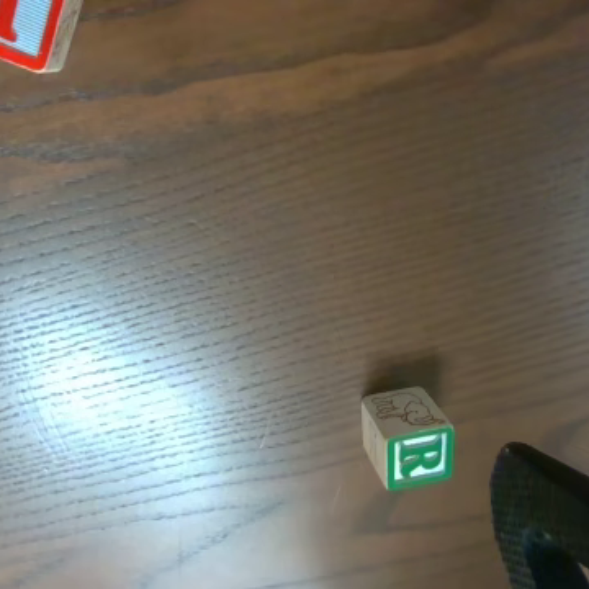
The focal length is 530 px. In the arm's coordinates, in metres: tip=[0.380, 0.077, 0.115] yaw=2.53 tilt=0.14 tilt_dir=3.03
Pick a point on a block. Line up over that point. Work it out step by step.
Block: pixel (409, 431)
Where the gripper would land: (186, 267)
Offset right in the image ≈ 0.091 m
Offset up in the image ≈ -0.067 m
Image right, in the arm's axes = (cos(yaw), sin(yaw)) = (cos(2.53), sin(2.53)) = (-0.819, 0.574)
Image up, in the arm's axes = (-sin(yaw), cos(yaw)) = (-0.574, -0.819)
Move = offset right × image right + offset up × image up = 0.091 × (-0.819, 0.574) + (-0.067) × (-0.574, -0.819) = (-0.036, 0.107) m
Target = tip + move = (0.380, 0.077) + (-0.036, 0.107) = (0.344, 0.184) m
Distance to move = √((-0.036)² + 0.107²) = 0.113 m
Lined up to begin with (within 0.02 m)? 0.113 ≥ 0.02, so no
